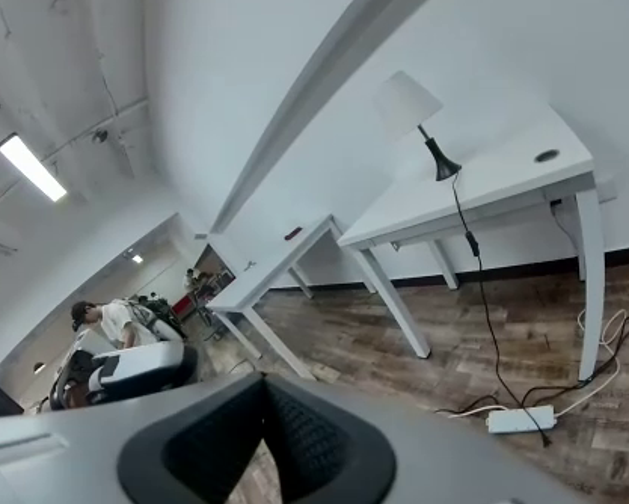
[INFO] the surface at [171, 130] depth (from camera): 2.04 m
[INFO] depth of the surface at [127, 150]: 2.30 m
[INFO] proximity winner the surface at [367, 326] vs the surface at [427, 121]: the surface at [427, 121]
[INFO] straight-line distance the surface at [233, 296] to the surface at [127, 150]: 2.75 m
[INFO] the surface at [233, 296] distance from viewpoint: 1.41 m
